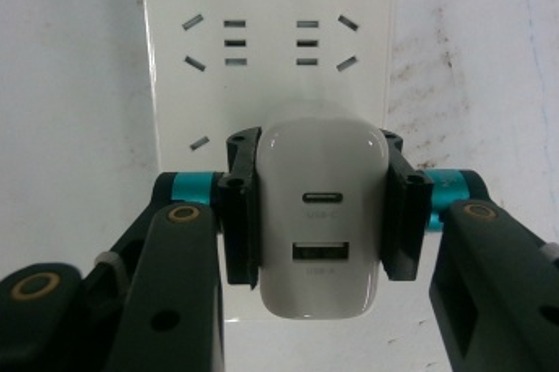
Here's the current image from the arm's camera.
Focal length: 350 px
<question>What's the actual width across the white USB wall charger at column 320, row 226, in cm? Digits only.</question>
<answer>3.2</answer>
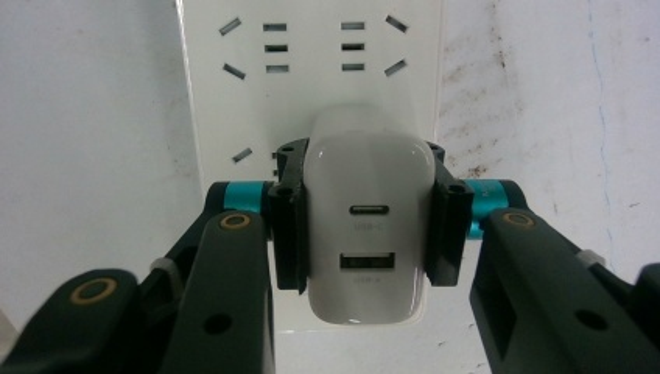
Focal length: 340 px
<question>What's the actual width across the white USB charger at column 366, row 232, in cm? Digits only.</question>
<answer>3.1</answer>
